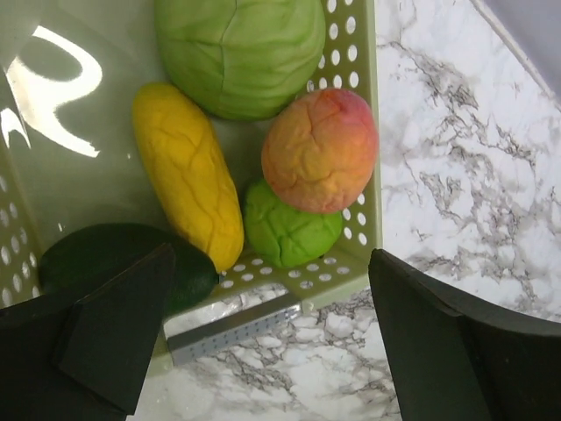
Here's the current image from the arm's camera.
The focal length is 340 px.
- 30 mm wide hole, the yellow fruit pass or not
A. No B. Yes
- A. No
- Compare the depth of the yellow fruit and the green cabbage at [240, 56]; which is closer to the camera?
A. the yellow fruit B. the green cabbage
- B. the green cabbage
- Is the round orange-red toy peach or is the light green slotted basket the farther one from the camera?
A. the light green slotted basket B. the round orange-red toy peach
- A. the light green slotted basket
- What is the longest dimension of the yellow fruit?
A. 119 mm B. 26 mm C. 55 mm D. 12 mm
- A. 119 mm
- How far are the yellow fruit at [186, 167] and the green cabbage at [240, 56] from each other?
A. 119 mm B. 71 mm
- B. 71 mm
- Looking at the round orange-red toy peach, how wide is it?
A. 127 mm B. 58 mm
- B. 58 mm
